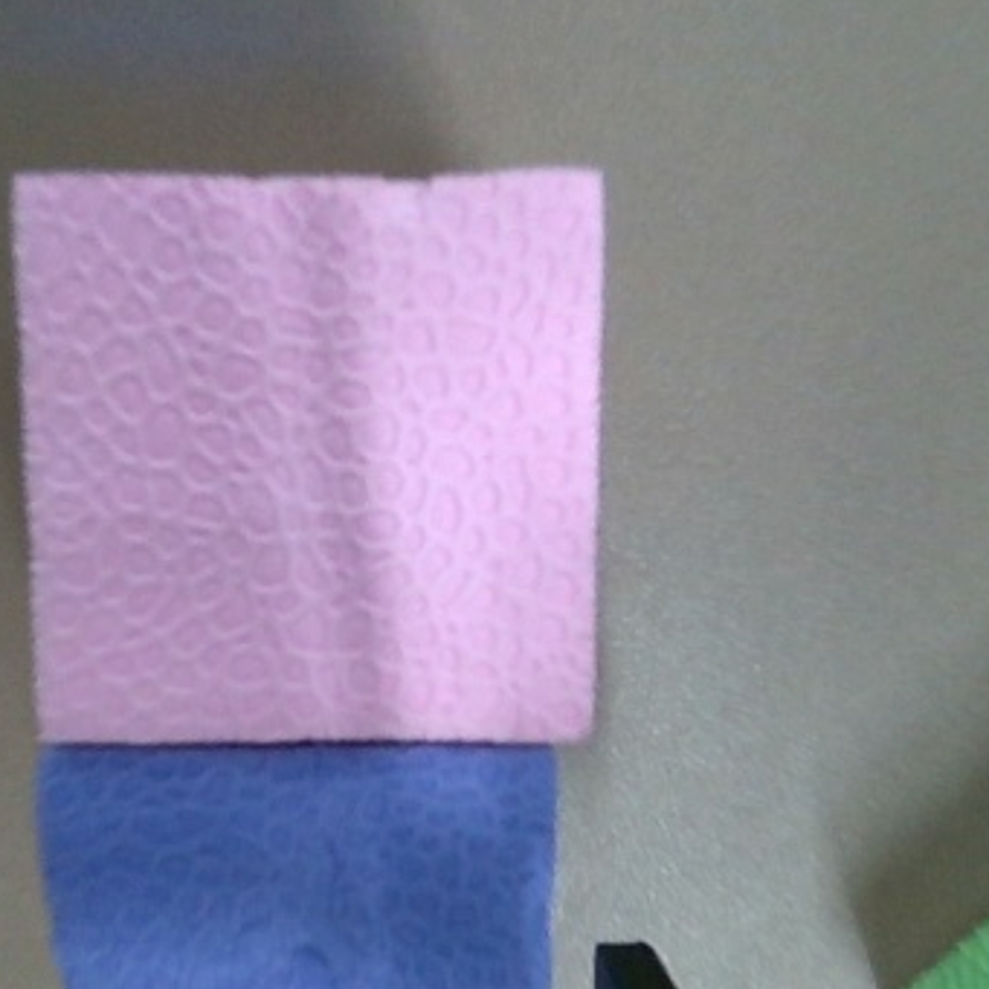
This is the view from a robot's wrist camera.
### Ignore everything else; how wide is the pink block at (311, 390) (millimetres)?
Maybe 59mm.

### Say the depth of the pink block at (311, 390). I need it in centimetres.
About 11.6cm from the camera.

